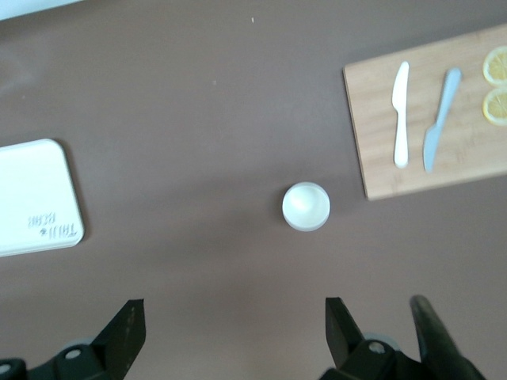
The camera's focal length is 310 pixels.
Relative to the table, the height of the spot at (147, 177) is 0 cm.
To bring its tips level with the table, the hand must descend 43 cm.
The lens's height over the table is 58 cm.
